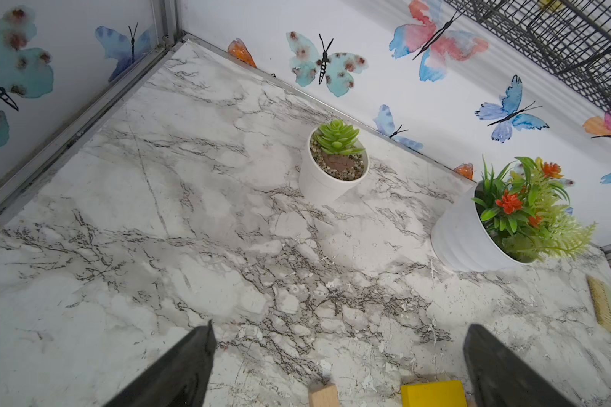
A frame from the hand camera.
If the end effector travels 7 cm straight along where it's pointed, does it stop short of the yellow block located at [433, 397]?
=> Yes.
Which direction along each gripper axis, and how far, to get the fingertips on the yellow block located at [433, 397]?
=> 125 mm right; 276 mm down; 115 mm forward.
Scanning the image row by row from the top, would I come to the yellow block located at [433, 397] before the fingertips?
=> No.
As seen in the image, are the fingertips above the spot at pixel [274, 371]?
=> Yes.
